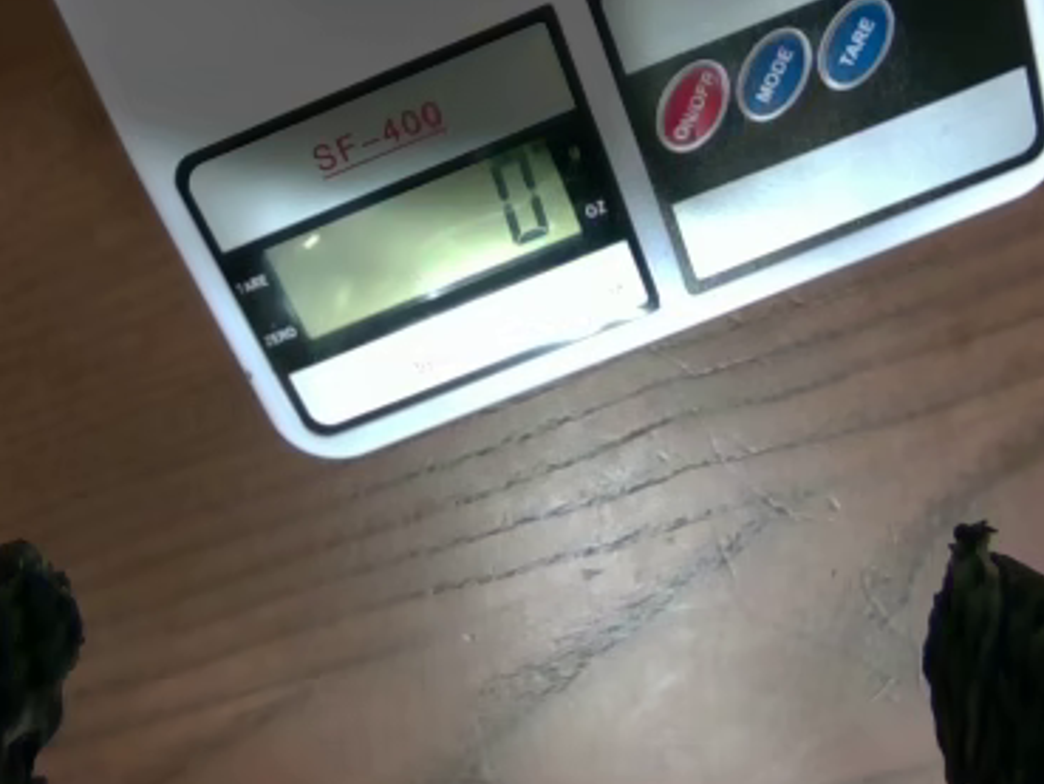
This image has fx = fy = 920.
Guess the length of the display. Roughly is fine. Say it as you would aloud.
Five centimetres
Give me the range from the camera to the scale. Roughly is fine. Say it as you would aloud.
Fifteen centimetres
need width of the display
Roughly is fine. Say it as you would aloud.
Two centimetres
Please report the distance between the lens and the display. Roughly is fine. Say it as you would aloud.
Sixteen centimetres
